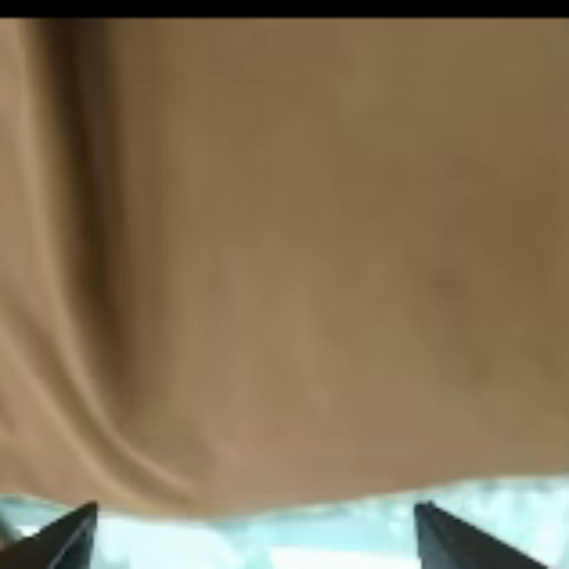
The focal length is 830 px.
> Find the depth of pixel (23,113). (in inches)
11.3 in
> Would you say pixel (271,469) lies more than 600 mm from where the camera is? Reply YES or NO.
NO
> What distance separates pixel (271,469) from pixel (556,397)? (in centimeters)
10.9 cm
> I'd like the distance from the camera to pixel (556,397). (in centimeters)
19.7 cm
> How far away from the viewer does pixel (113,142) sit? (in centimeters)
27.1 cm
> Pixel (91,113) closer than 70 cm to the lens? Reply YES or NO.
YES
